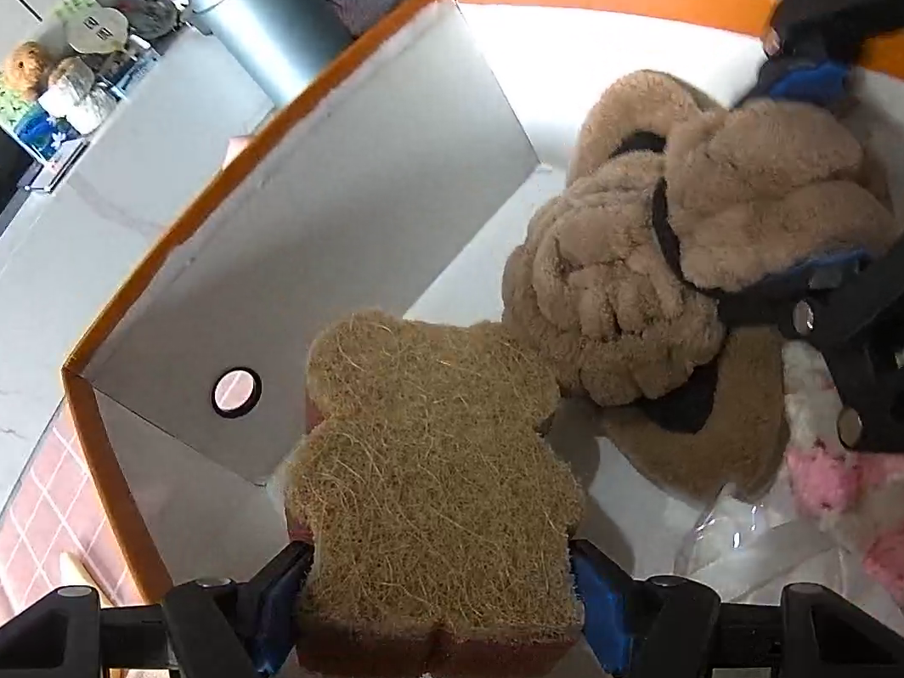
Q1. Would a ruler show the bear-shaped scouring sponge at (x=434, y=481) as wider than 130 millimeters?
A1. no

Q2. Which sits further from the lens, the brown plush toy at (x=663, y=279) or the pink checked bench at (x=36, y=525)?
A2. pink checked bench

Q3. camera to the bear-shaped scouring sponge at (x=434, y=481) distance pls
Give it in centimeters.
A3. 13.4

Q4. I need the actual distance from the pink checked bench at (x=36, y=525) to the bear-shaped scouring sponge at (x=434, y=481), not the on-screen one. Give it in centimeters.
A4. 34.3

